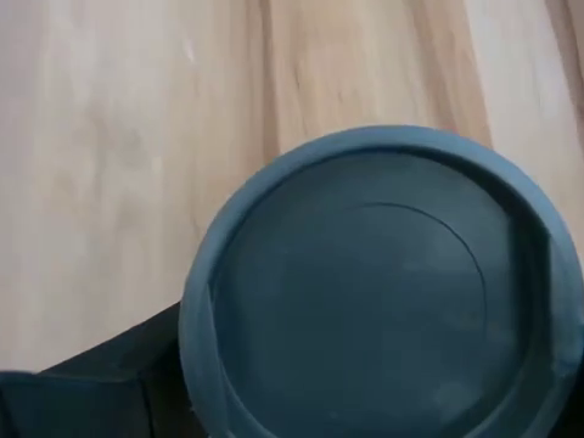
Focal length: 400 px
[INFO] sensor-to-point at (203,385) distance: 0.066 m
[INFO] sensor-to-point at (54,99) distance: 0.151 m
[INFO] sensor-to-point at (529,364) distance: 0.068 m
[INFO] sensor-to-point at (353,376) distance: 0.071 m
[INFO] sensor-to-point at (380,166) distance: 0.070 m
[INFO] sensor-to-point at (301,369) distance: 0.072 m
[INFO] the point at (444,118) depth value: 0.159 m
